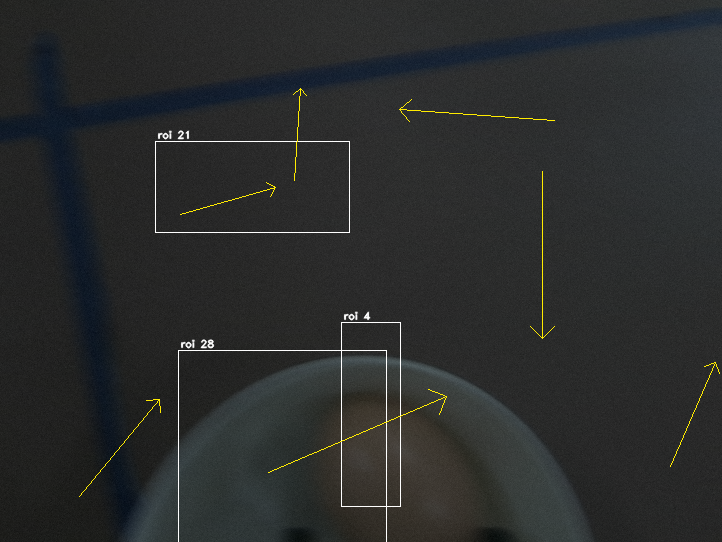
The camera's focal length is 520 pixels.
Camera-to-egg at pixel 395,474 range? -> 146 mm
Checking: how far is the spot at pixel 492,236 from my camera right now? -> 218 mm
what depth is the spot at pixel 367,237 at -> 207 mm
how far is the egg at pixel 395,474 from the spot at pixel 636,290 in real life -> 140 mm
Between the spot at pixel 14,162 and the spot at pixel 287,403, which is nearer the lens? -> the spot at pixel 287,403
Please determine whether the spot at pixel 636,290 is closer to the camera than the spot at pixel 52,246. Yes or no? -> no
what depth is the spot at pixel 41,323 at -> 176 mm
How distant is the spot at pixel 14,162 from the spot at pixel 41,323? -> 63 mm
